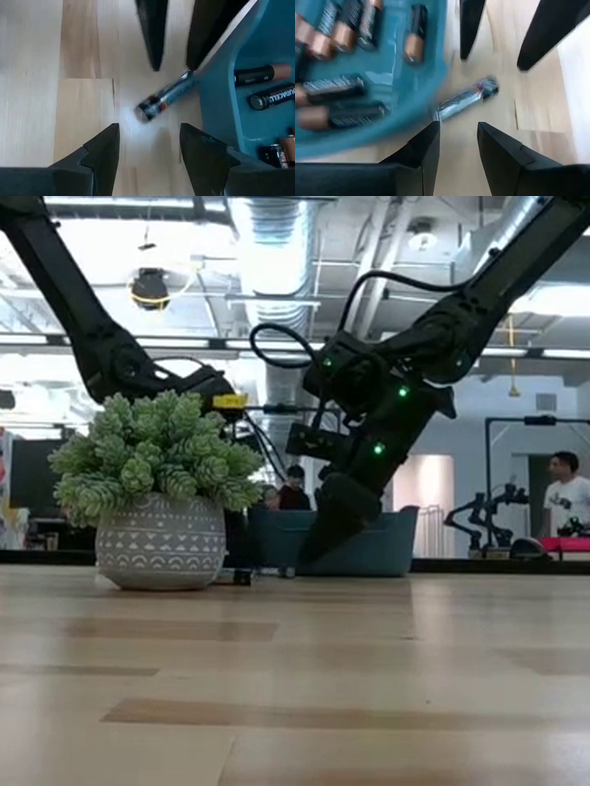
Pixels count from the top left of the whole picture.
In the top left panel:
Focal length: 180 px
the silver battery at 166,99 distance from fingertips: 1 inch
